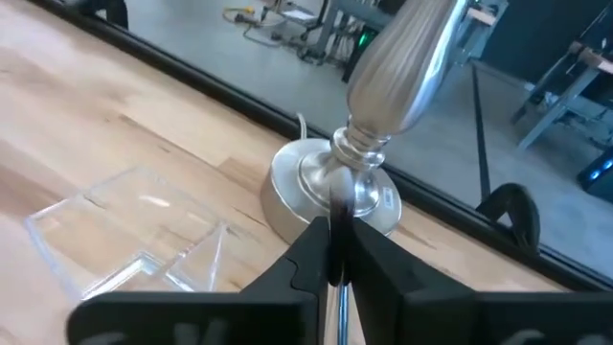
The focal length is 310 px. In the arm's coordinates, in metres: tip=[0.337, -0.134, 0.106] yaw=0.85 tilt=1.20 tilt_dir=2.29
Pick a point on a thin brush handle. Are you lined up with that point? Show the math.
Thin brush handle: pixel (337, 222)
Going straight down, the gripper lands at: (336, 225)
Offset right in the image ≈ -0.005 m
Offset up in the image ≈ -0.007 m
Image right, in the arm's axes = (cos(yaw), sin(yaw)) = (cos(0.85), sin(0.85)) = (0.660, 0.751)
Image up, in the arm's axes = (-sin(yaw), cos(yaw)) = (-0.751, 0.660)
Move = offset right × image right + offset up × image up = -0.005 × (0.660, 0.751) + (-0.007) × (-0.751, 0.660) = (0.002, -0.008) m
New position = tip + move = (0.337, -0.134) + (0.002, -0.008) = (0.339, -0.142) m
Distance to move = √(0.002² + (-0.008)²) = 0.008 m
Lined up (within 0.02 m)? 0.008 < 0.02, so yes
